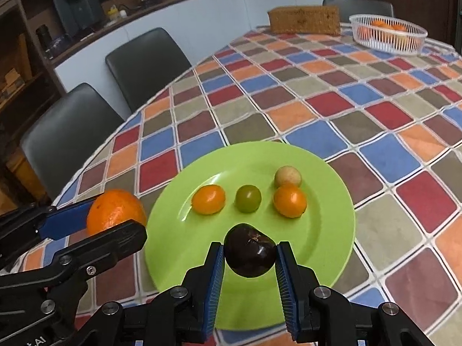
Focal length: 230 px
**Does the green tomato stretch wider than 60 millimetres? Return JSON.**
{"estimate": false}

**How long would a straight line from the green plate at [180, 235] to the green tomato at [247, 196] be, in millimeters? Return JSON.**
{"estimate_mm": 86}

**Estimate how far from the lens the green tomato is. In millimeters, please. Return JSON.**
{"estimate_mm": 238}

